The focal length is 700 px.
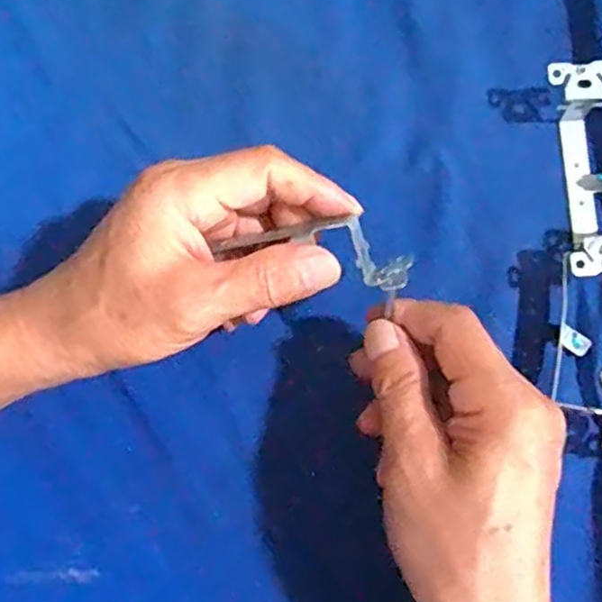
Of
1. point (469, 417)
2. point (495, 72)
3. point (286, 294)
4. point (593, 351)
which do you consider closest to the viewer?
point (469, 417)

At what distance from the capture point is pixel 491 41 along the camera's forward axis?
0.361 metres

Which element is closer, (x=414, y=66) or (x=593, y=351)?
(x=593, y=351)

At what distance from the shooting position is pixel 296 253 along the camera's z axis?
280 millimetres

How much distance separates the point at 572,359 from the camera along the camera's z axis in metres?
0.322

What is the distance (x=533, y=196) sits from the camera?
1.124ft

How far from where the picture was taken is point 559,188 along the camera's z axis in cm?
34.1

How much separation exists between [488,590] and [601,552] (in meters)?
0.098

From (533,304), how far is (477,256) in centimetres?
3.6

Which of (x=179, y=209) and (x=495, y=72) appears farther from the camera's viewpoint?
(x=495, y=72)

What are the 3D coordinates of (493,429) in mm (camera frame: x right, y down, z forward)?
(69, 46, 248)

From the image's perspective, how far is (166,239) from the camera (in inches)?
10.79

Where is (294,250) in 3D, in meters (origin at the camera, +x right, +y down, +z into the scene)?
(-0.003, -0.021, 0.280)

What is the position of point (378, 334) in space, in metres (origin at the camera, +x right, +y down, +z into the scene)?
(0.032, 0.014, 0.289)

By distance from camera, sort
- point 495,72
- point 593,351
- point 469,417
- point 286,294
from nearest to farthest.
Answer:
point 469,417 < point 286,294 < point 593,351 < point 495,72

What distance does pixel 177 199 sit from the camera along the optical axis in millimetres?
274

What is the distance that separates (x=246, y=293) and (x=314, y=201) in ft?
0.163

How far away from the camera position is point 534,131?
348mm

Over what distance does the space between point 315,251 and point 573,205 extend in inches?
5.71

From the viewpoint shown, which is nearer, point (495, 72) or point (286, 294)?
point (286, 294)

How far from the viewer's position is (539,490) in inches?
9.75

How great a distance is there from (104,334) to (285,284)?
72mm

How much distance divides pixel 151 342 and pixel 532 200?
0.196m
